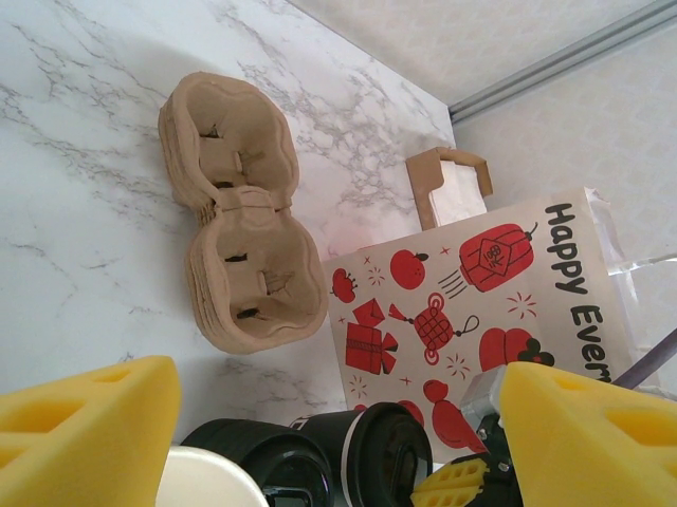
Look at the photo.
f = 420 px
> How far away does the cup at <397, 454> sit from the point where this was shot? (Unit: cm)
29.7 centimeters
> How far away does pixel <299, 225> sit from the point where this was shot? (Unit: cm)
34.9 centimeters
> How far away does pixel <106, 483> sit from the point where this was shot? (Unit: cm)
6.7 centimeters
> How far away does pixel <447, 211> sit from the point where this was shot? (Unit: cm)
66.3 centimeters
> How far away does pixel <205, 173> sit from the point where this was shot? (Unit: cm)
33.8 centimeters
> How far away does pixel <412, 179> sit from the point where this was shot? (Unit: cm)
65.2 centimeters
